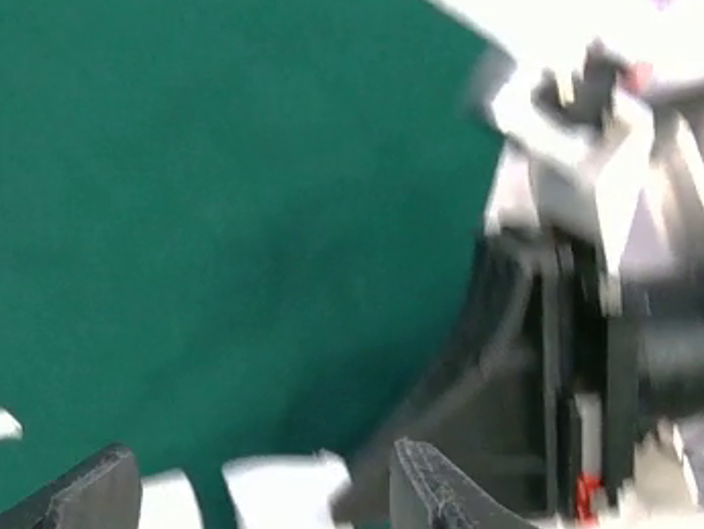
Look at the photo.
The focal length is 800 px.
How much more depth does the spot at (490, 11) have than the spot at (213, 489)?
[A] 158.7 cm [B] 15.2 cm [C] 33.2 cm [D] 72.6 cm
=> [B] 15.2 cm
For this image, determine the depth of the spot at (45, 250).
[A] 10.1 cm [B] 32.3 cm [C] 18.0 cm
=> [B] 32.3 cm
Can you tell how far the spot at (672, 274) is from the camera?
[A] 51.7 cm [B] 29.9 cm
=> [B] 29.9 cm
